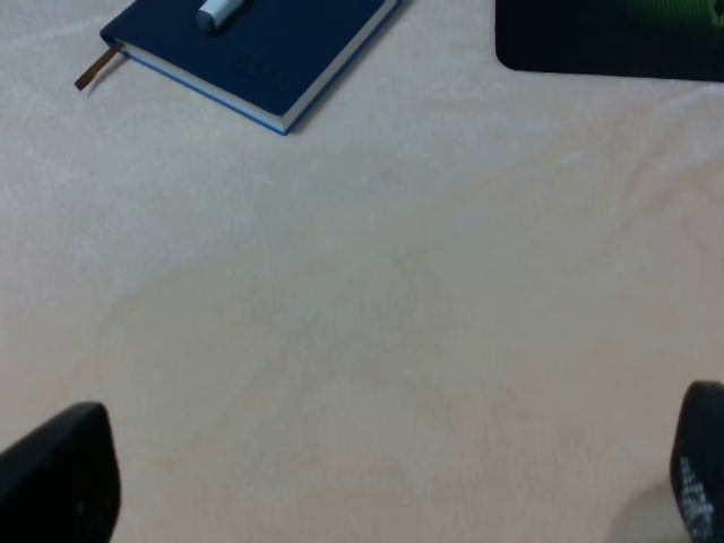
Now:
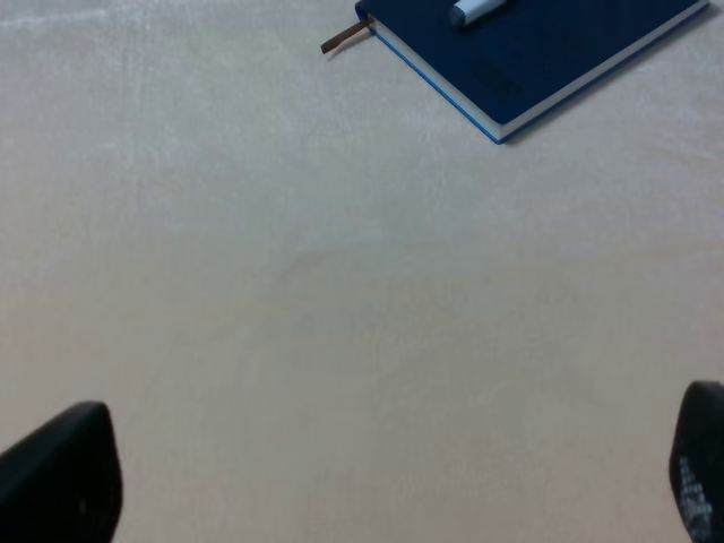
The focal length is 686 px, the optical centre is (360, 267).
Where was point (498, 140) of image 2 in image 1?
[283, 132]
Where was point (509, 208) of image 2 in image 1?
[312, 194]
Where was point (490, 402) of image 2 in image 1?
[345, 385]
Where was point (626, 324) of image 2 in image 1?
[447, 270]
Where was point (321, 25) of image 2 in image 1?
[70, 61]
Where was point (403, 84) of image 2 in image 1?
[173, 100]
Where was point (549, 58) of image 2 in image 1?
[308, 40]
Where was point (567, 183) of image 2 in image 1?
[359, 155]
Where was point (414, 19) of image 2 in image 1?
[165, 33]
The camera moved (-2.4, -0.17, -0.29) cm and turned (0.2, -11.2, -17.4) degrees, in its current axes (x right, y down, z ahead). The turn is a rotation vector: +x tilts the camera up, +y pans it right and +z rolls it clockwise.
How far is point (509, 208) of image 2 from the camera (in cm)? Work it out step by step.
In image 1: (312, 194)
Lens distortion: small
Corrected for the turn = (312, 194) rotated by (-0.2, 11.2, 17.4) degrees = (469, 205)
Disparity in x = 469 - 509 = -40 px
Pixels from centre = 469 - 360 = 109 px
Depth = (focal length * move right - pixels from centre * move ahead) / disparity = (686 * (-2.4) - 109 * (-0.29)) / (-40) = (-1646.4 - (-31.61)) / (-40) = -1614.79 / (-40) = 40.4 cm
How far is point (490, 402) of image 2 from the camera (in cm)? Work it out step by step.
In image 1: (345, 385)
Lens distortion: small
Corrected for the turn = (345, 385) rotated by (-0.2, 11.2, 17.4) degrees = (443, 399)
Disparity in x = 443 - 490 = -47 px
Pixels from centre = 443 - 360 = 83 px
Depth = (focal length * move right - pixels from centre * move ahead) / disparity = (686 * (-2.4) - 83 * (-0.29)) / (-47) = (-1646.4 - (-24.07)) / (-47) = -1622.33 / (-47) = 34.5 cm
